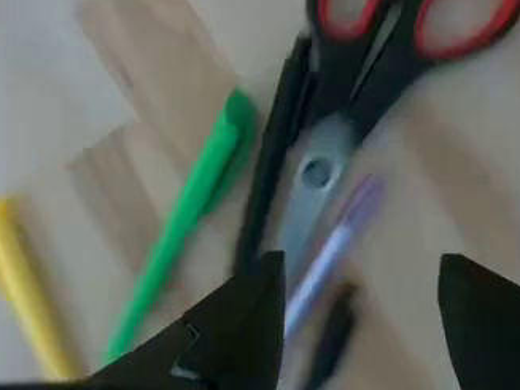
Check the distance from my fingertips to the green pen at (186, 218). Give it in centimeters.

I'd put it at 12.2 cm.

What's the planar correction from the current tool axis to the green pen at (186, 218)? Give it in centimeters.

Move 6.4 cm to the left and 3.1 cm down.

